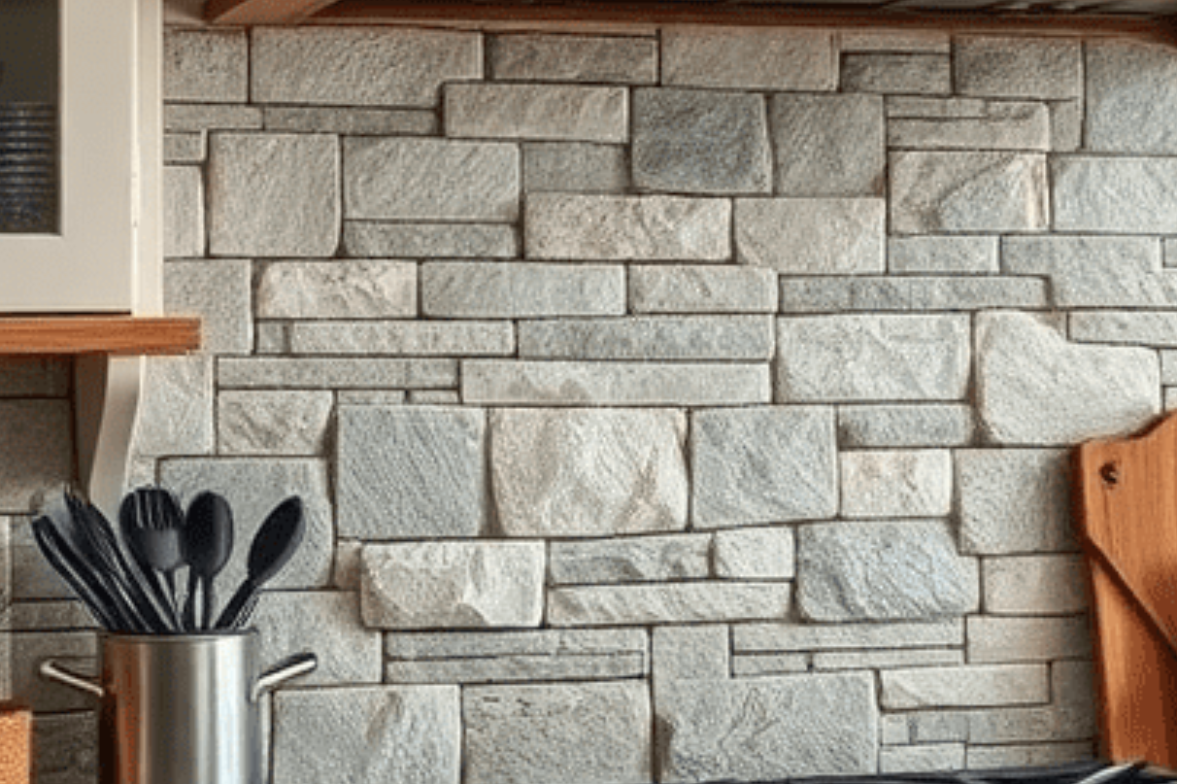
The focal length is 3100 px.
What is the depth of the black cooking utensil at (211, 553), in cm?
294.5
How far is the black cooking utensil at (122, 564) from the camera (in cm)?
291.2
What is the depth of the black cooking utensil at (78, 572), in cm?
288.5
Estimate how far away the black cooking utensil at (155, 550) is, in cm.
295.3
